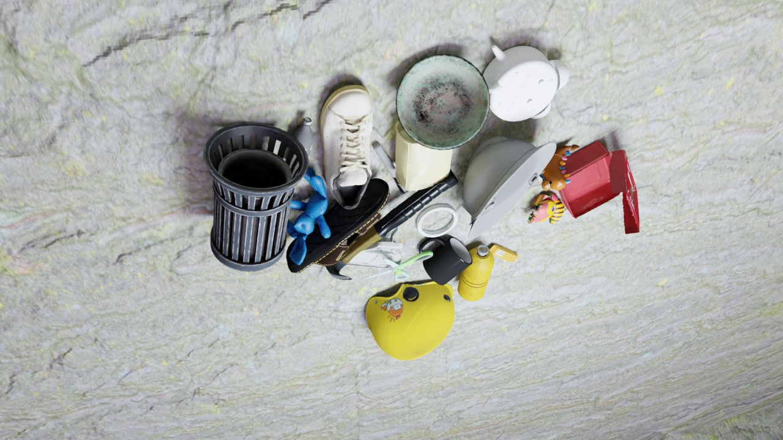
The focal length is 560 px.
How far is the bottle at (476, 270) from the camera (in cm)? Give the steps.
Edges: (485, 245), (466, 300)
Physical size ≈ 14.2 cm
Size in pixels = √((485 − 466)² + (300 − 245)²) = 58 px
Distance from the camera = focal length × physical size ÷ size in pixels = 560 × 14.2 ÷ 58 = 137.1 cm
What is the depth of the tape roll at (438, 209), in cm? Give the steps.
Edges: (416, 220), (457, 220)
Physical size ≈ 9.2 cm
Size in pixels = 457 − 416 = 41 px
Distance from the camera = focal length × physical size ÷ size in pixels = 560 × 9.2 ÷ 41 = 125.7 cm
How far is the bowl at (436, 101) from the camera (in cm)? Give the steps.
Edges: (442, 54), (442, 150)
Physical size ≈ 16.3 cm
Size in pixels = 150 − 54 = 96 px
Distance from the camera = focal length × physical size ÷ size in pixels = 560 × 16.3 ÷ 96 = 95.1 cm
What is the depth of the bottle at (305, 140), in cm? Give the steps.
Edges: (305, 116), (309, 159)
Physical size ≈ 7.5 cm
Size in pixels = √((309 − 305)² + (159 − 116)²) = 43 px
Distance from the camera = focal length × physical size ÷ size in pixels = 560 × 7.5 ÷ 43 = 97.7 cm
